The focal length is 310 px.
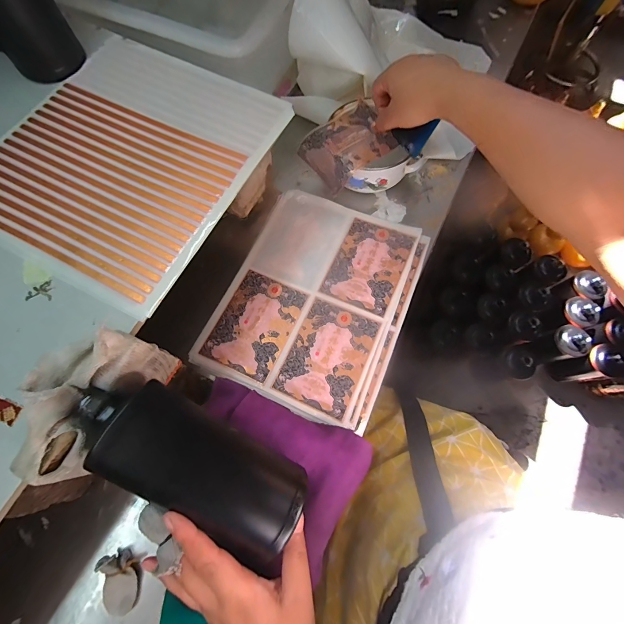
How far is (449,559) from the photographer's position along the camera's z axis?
258mm

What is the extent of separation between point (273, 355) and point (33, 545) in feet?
1.042

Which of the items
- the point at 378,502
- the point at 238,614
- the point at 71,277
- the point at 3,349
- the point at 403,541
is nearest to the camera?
the point at 238,614

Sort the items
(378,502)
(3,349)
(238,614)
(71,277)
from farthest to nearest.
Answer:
(3,349) → (378,502) → (71,277) → (238,614)

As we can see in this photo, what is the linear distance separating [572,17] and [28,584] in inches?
77.36

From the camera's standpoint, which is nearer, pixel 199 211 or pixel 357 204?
pixel 199 211

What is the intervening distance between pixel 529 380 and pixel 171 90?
1023 mm

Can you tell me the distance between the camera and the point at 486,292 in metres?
0.777

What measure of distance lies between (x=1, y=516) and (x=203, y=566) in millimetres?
170

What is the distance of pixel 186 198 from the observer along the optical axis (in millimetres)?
329

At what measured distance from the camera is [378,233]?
45.9 centimetres

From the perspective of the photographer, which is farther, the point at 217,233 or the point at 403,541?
the point at 217,233

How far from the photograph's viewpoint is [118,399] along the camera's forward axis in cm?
26.4

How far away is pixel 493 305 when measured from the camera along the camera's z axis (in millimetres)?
777

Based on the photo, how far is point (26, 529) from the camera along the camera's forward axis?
13.10 inches

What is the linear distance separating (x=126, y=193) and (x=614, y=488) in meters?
1.209

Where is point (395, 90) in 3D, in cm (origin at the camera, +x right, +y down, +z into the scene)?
(10.1, -26.6, 37.2)

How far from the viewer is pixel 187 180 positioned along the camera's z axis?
0.335 m

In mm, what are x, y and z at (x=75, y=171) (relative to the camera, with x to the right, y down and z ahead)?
(-257, -153, 337)

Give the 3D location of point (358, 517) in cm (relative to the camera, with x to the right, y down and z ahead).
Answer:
(5.8, 25.6, 38.6)

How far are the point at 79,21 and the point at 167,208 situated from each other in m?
0.335

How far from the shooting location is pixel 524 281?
799mm

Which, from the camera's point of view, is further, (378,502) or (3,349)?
(3,349)
